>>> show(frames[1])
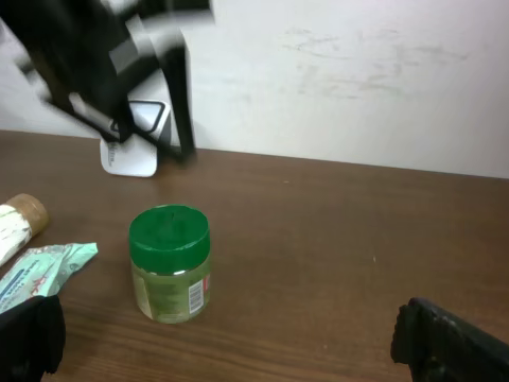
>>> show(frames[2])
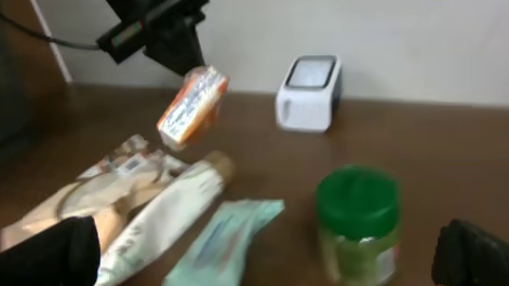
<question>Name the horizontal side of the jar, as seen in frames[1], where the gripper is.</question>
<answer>Right.</answer>
